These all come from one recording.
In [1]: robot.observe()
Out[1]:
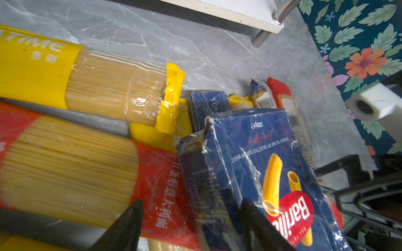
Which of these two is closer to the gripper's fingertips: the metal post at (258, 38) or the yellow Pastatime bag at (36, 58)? the yellow Pastatime bag
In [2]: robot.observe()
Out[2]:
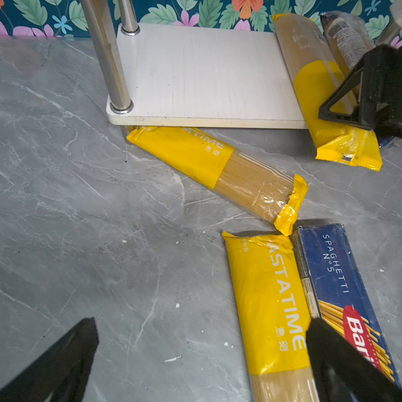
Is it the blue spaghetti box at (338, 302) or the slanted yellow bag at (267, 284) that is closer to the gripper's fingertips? the slanted yellow bag
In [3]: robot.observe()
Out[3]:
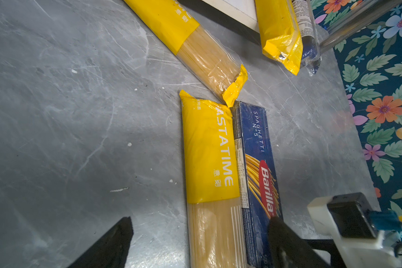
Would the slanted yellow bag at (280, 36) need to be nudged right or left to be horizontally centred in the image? left
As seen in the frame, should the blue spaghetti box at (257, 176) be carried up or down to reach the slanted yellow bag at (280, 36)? up
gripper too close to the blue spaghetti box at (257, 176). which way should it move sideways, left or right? left
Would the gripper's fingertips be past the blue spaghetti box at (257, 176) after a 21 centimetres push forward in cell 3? yes
